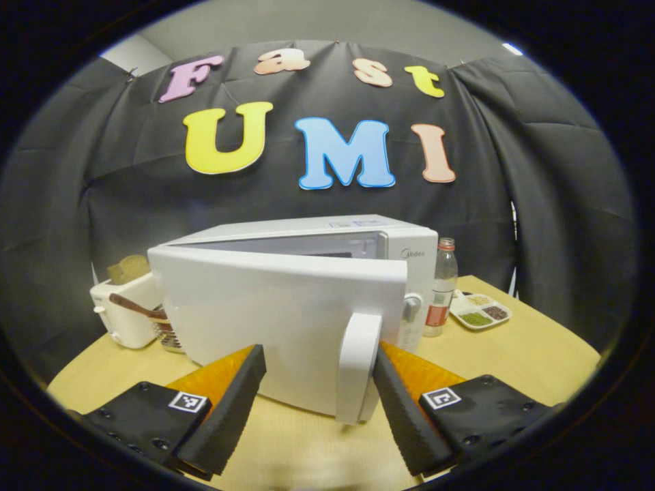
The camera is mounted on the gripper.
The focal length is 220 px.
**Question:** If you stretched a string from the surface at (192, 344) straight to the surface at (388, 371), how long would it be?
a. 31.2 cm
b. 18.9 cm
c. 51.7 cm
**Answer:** a

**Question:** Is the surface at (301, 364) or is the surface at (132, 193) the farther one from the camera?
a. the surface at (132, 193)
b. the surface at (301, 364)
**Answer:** a

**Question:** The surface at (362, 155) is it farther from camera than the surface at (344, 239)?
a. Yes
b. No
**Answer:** a

